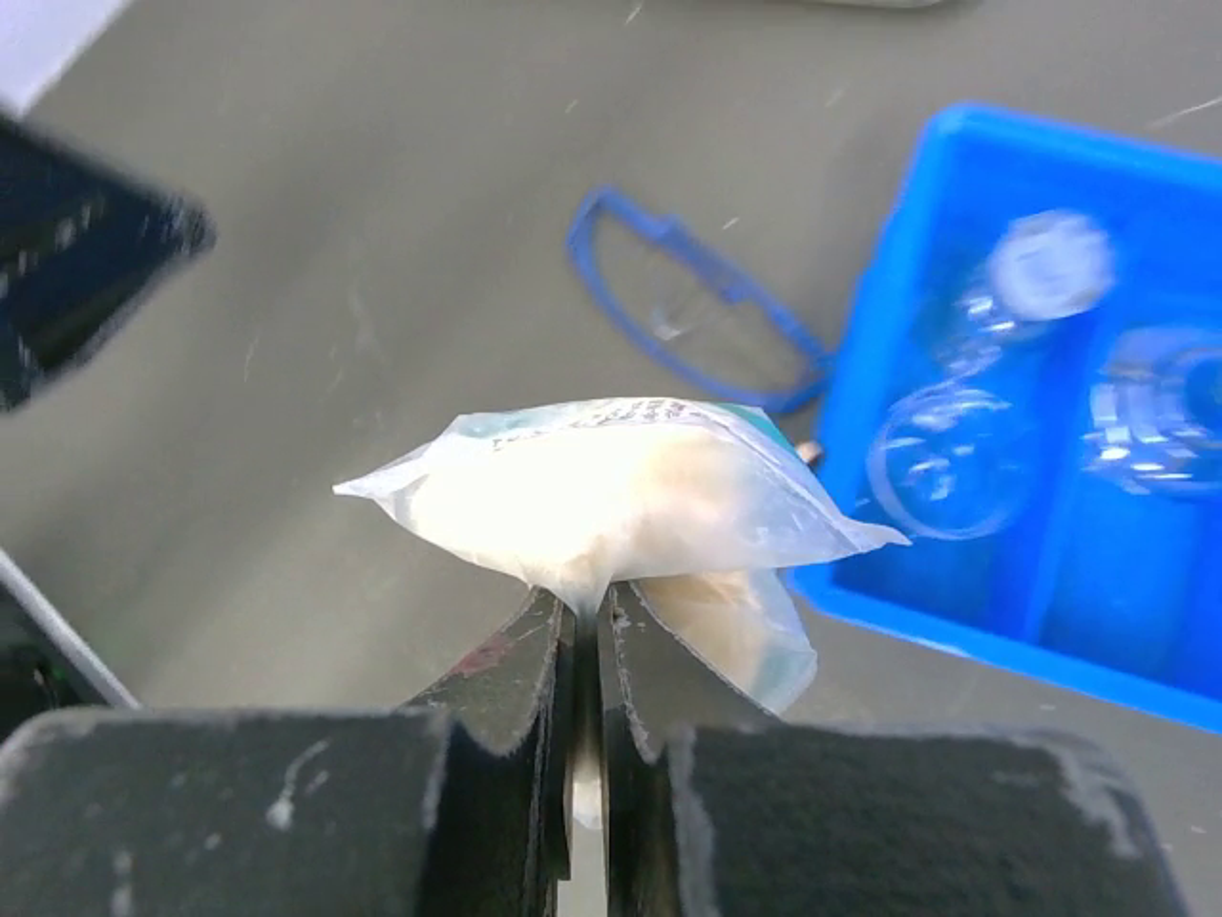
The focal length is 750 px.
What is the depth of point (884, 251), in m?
0.309
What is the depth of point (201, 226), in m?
0.210
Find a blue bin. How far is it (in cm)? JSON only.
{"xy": [1093, 597], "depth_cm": 33.2}
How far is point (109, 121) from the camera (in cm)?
41.0
